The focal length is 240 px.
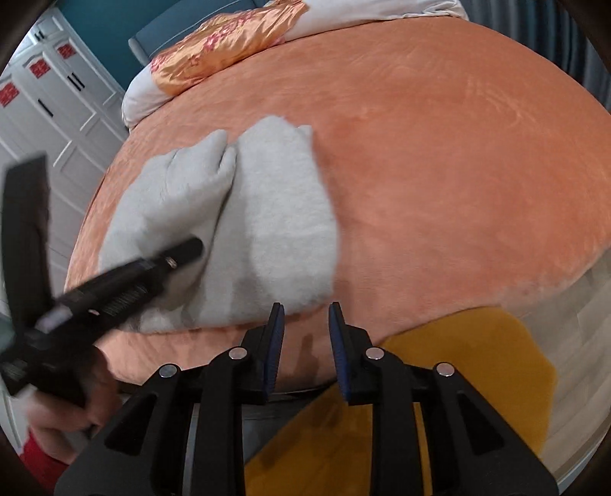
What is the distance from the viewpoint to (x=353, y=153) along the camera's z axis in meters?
0.228

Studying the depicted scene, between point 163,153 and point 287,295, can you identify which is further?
point 163,153

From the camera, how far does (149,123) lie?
2.457 feet

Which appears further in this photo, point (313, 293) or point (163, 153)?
point (163, 153)

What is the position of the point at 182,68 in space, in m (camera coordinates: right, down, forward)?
(-0.526, -0.774, 0.682)

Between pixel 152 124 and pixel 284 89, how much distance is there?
696 millimetres

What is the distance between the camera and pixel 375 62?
332mm

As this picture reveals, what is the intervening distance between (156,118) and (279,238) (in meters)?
0.984

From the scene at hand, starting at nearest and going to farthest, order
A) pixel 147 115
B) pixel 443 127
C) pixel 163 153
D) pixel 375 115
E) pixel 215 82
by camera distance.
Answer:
pixel 443 127 → pixel 375 115 → pixel 163 153 → pixel 215 82 → pixel 147 115

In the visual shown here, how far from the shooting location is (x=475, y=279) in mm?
139

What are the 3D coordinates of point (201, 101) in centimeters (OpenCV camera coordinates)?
(-30.7, -44.0, 55.0)

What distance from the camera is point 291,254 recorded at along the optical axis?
152 mm

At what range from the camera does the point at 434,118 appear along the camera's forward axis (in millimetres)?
215

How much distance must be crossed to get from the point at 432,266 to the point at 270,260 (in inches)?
4.57

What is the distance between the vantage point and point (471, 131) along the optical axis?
19.3 centimetres

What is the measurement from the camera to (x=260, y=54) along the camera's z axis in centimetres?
62.9

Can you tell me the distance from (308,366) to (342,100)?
0.331 metres

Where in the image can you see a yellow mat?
[477, 374]
